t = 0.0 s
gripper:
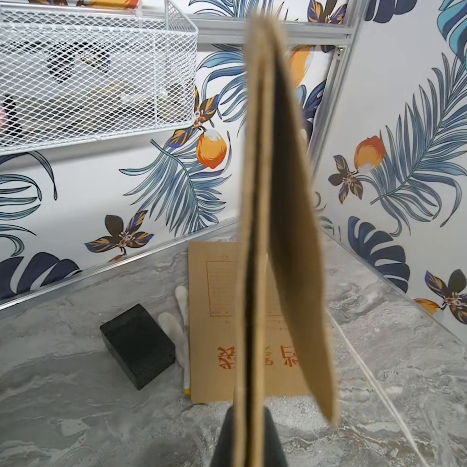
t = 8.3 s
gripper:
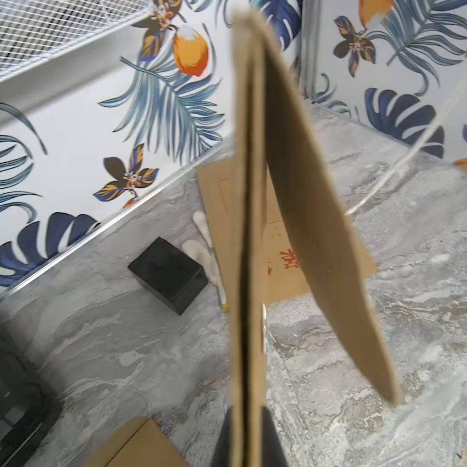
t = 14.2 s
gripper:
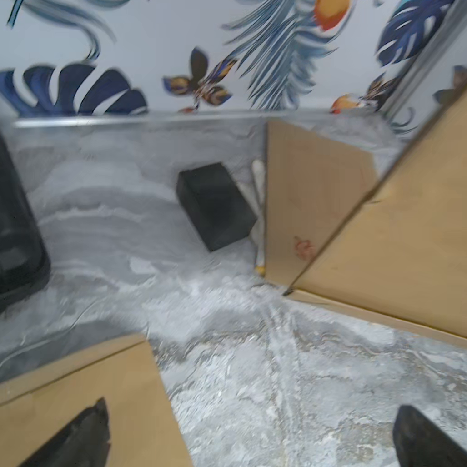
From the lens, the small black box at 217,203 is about 42.2 centimetres away.
